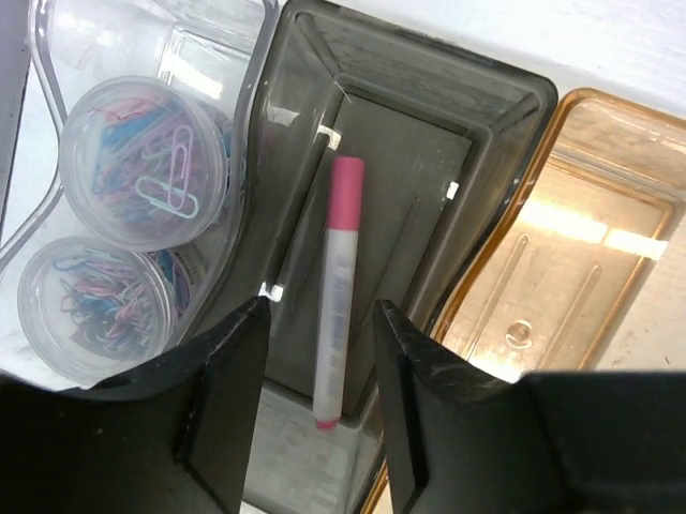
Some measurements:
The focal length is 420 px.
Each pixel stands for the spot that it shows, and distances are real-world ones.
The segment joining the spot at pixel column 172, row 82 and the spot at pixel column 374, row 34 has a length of 0.118 metres.
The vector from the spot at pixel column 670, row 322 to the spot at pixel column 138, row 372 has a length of 0.200 metres.
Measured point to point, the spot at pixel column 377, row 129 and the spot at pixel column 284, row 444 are 0.139 metres apart.
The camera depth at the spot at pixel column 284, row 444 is 0.175 metres.
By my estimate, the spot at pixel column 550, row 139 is 0.111 metres from the camera.
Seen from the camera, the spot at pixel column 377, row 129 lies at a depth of 0.180 metres.
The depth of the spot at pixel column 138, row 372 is 0.082 metres.
